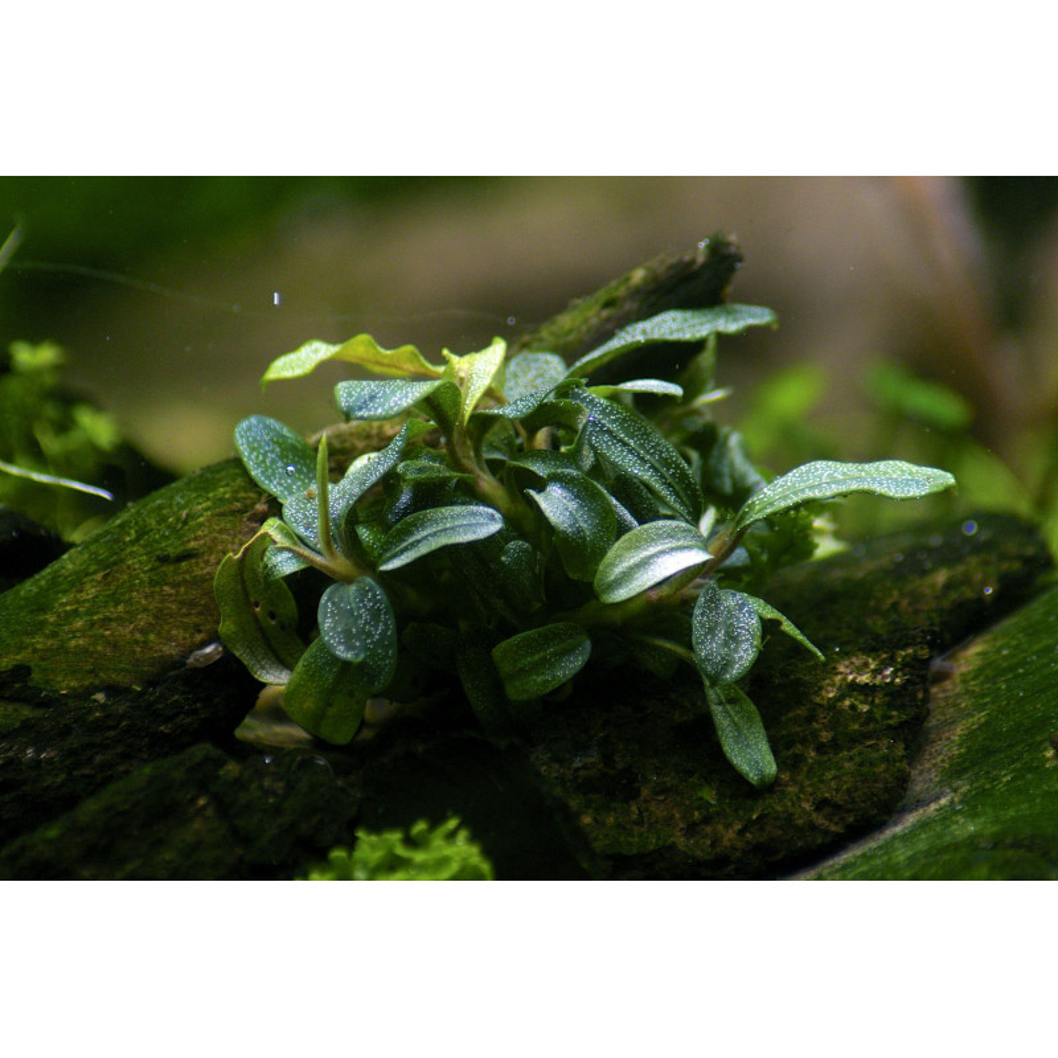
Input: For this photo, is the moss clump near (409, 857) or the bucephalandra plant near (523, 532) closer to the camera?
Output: The moss clump
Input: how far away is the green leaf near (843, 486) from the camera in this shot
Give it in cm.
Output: Around 11.7 centimeters
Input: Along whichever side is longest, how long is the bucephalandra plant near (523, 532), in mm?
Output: Around 76 millimeters
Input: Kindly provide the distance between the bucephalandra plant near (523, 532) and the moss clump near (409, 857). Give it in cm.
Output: Around 3.7 centimeters
